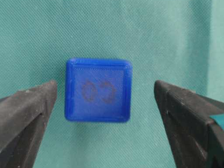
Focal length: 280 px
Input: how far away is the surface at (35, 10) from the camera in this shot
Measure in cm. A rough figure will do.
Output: 20 centimetres
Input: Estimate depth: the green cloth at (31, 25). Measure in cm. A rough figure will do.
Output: 20 centimetres
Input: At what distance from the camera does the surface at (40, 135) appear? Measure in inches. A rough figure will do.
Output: 6 inches
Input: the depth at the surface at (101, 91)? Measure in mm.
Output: 163 millimetres
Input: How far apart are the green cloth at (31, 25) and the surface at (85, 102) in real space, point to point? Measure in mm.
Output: 76 millimetres
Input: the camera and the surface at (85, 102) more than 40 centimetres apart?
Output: no
